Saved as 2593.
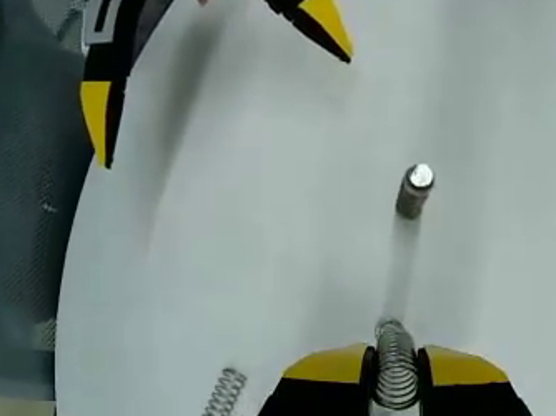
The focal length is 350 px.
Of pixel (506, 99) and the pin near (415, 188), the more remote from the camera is pixel (506, 99).
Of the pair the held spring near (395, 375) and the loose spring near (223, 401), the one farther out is the loose spring.
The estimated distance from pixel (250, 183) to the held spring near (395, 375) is 162 mm.
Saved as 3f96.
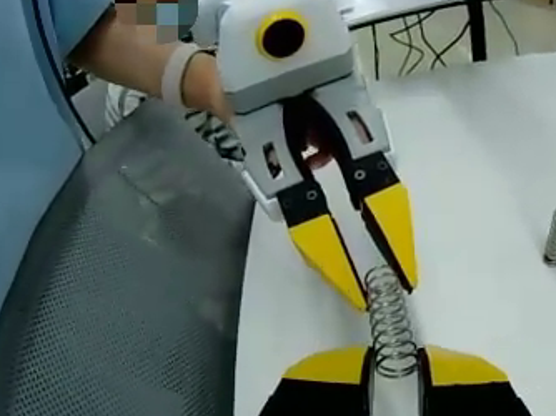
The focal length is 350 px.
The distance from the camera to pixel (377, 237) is 157 mm.
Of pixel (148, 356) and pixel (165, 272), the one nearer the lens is pixel (148, 356).
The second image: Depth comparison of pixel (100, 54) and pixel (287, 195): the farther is pixel (100, 54).
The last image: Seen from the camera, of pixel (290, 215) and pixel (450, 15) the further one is pixel (450, 15).
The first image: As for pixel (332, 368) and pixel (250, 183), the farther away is pixel (250, 183).
